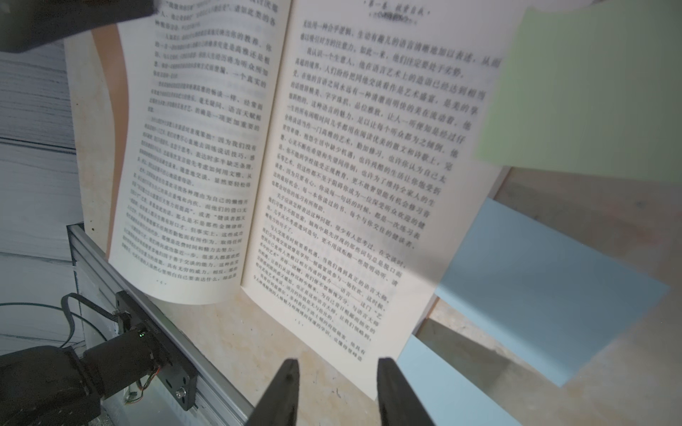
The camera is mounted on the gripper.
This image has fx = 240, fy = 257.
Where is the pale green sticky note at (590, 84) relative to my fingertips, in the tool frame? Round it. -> 0.09 meters right, then 0.09 meters up, then 0.04 meters forward
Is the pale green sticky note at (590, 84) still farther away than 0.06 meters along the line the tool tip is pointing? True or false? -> false
